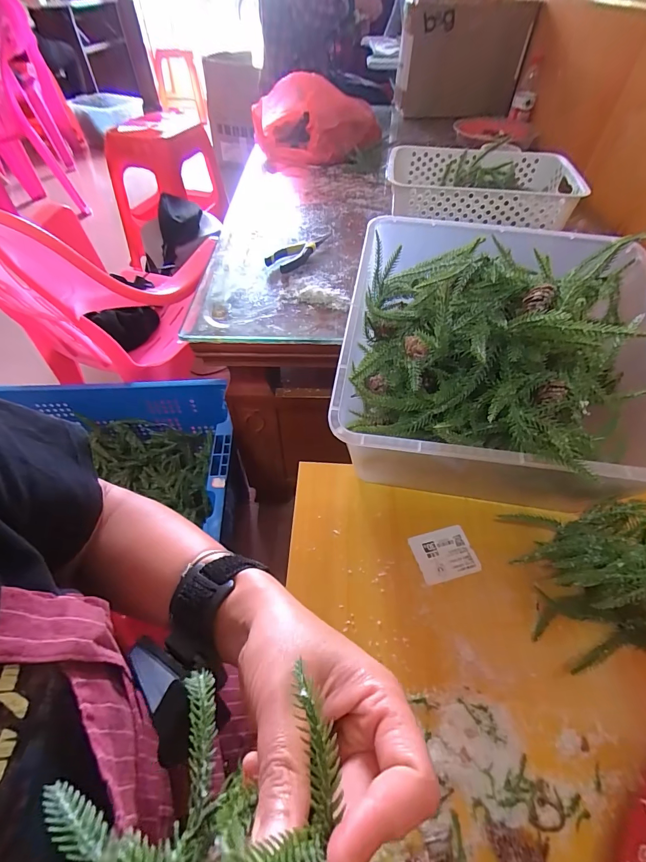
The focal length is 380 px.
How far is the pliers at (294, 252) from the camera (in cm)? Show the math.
Edges: (265, 265), (332, 233)
Actual size parallel to the image plane: about 13.4 cm
Apparent size = sqrt((332 - 265)^2 + (265 - 233)^2) = 74 px
Depth = focal length * actual size / apparent size = 380 * 13.4 / 74 = 68.8 cm
